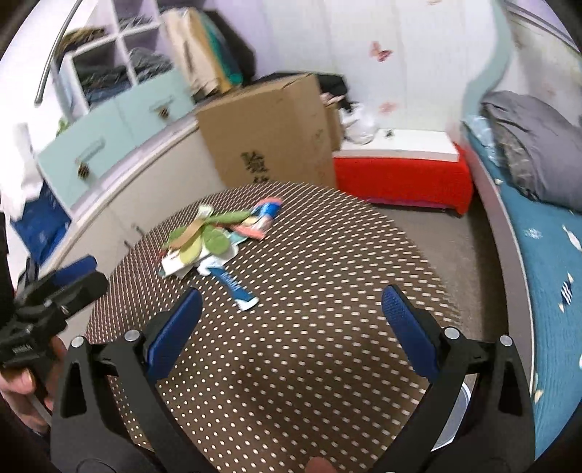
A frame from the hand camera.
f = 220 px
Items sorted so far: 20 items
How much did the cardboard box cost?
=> The photo can't show what the cardboard box cost, so I can't tell.
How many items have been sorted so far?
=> So far, 20 items have been sorted.
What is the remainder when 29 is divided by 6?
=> The remainder is 5
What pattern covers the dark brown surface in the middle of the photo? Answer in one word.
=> Dots
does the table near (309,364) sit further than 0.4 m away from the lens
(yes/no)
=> no
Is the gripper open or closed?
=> The gripper is open, with its two fingers spread wide apart.
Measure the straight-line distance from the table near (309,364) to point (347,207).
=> 0.22 m
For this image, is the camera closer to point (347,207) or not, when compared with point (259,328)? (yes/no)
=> no
